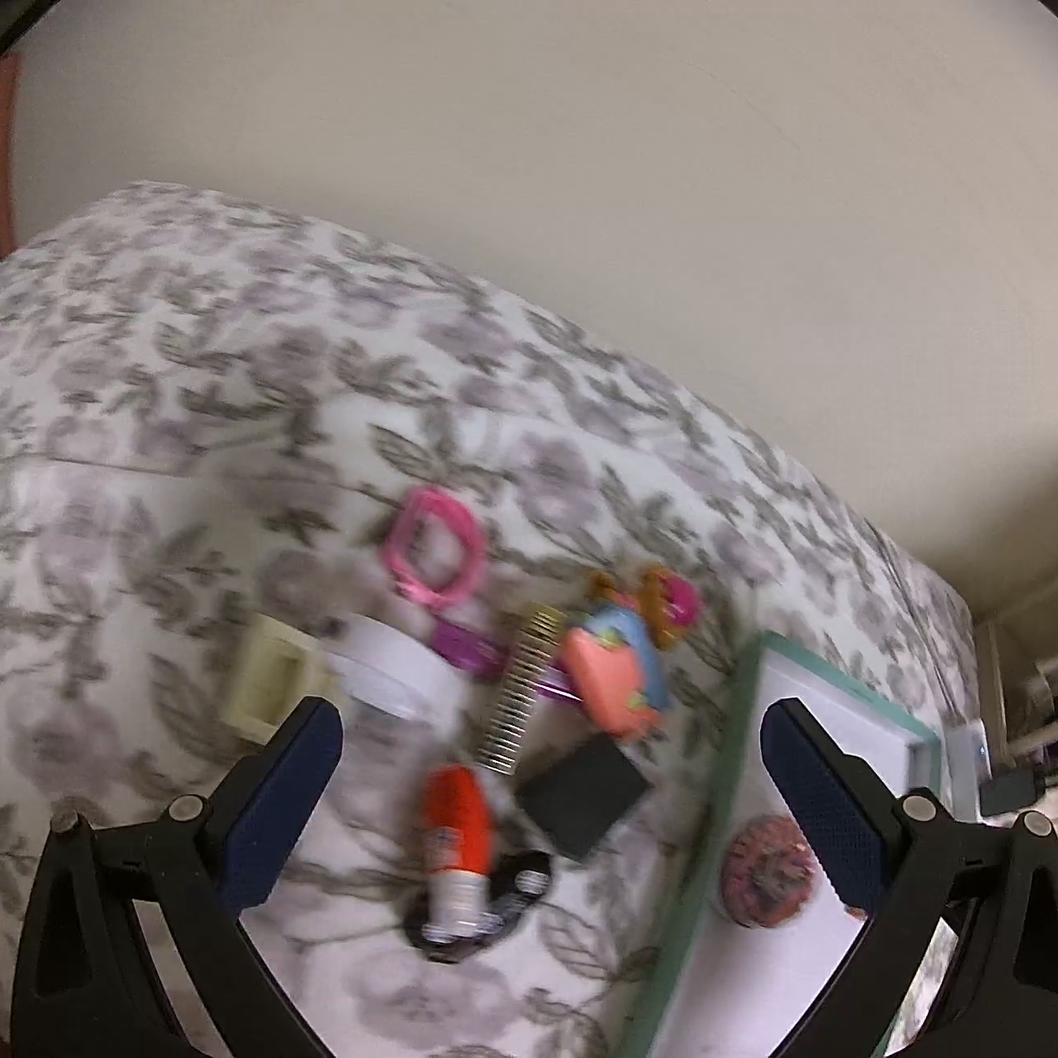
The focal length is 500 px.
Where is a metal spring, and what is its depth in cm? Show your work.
Position in the image: (520, 688)
Endpoints: (493, 771), (549, 607)
Size in the image = √((549 − 493)² + (771 − 607)²) = 173 px
Actual size ≈ 8.0 cm
Depth = focal length × actual size ÷ size in the image = 500 × 8.0 ÷ 173 = 23.1 cm
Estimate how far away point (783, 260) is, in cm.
33.7
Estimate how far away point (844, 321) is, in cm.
35.5
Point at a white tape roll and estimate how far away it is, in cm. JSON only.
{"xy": [388, 664], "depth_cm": 18.7}
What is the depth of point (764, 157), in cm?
27.6
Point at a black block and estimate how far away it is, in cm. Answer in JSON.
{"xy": [583, 794], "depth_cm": 20.4}
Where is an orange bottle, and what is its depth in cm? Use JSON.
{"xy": [455, 839], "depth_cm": 17.1}
